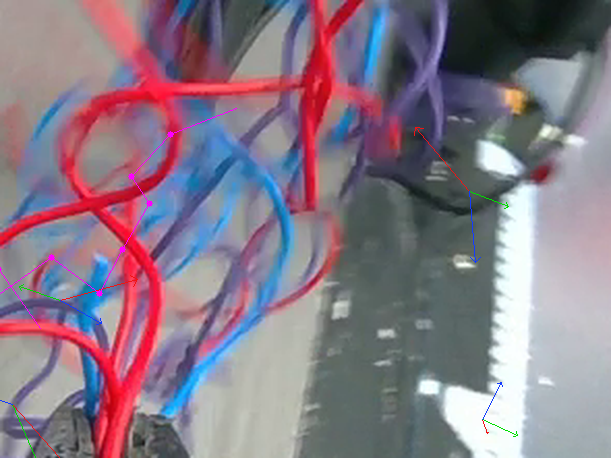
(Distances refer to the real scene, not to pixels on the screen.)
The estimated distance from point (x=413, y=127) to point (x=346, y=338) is 5.8 in.
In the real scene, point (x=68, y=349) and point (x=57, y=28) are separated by 6.4 in, point to point.
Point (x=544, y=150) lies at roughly 23.8 in from the camera.
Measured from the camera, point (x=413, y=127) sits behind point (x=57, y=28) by 4.3 in.
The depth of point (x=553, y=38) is 19.8 in.
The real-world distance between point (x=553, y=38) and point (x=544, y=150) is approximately 4.6 in.
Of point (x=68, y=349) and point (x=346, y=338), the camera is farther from point (x=346, y=338).
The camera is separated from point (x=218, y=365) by 15.6 in.
